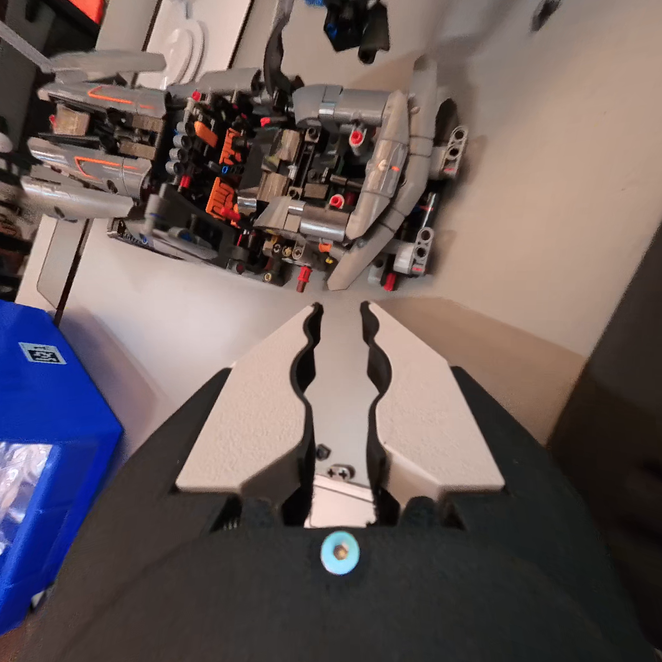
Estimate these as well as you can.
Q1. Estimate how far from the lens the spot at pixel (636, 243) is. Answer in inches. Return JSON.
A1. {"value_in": 4.7}

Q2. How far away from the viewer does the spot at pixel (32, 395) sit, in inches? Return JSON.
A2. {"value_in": 10.6}

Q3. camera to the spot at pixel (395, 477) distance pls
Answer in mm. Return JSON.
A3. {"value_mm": 68}

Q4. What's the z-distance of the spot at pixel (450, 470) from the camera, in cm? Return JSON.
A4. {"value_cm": 6.4}

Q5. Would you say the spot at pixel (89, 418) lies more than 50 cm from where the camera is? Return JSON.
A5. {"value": false}

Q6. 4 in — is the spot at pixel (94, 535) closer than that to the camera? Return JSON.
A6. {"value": true}

